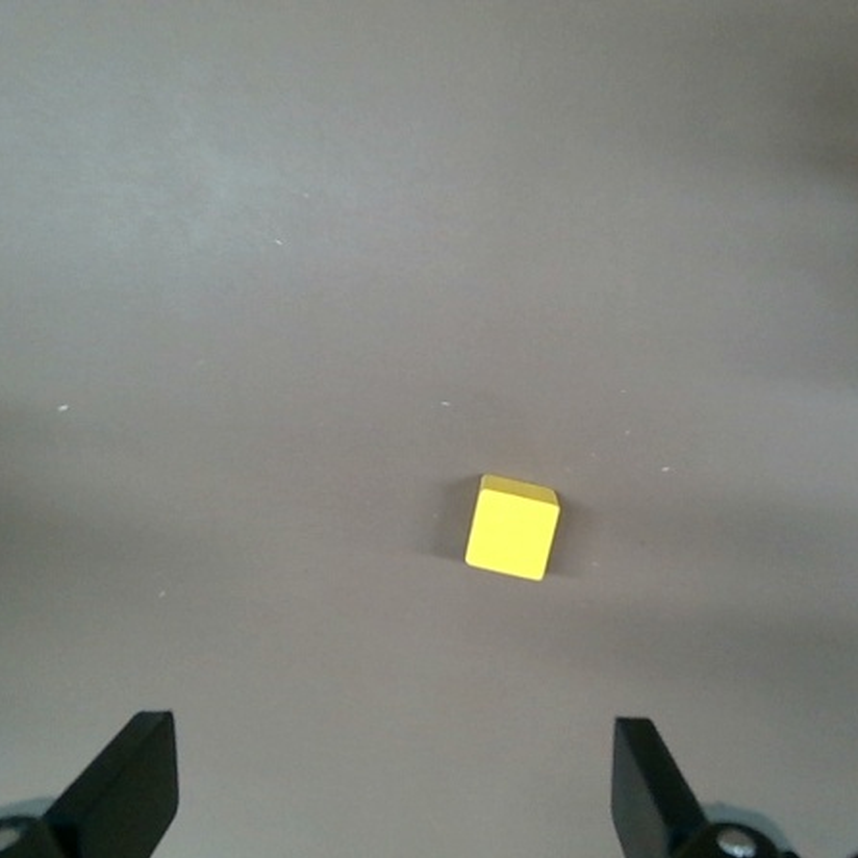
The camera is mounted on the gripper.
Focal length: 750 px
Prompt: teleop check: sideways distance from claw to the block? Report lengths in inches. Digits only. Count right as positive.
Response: +2.1

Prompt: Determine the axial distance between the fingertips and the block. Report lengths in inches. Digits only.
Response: 11.7

